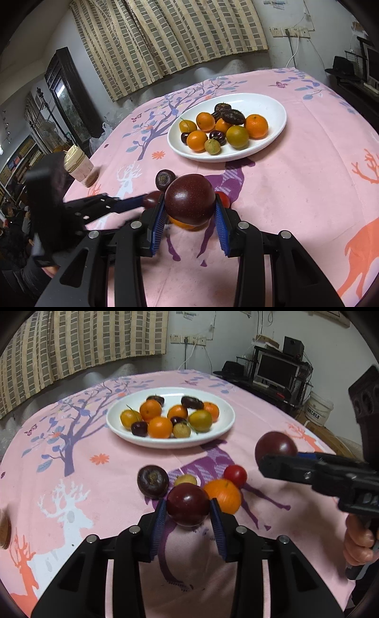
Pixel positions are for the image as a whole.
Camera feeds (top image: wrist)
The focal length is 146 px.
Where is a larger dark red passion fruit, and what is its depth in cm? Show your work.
Location: (190, 198)
Edge pixels: (165, 202), (215, 202)
Size in pixels = 215 - 165 = 50 px
Actual size ≈ 3.8 cm
Distance from the camera = focal length × actual size / size in pixels = 146 × 3.8 / 50 = 11.1 cm
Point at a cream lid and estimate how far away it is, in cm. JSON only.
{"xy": [74, 156], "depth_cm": 31.9}
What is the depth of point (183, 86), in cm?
108.8
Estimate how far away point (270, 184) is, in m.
0.172
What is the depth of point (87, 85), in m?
1.193
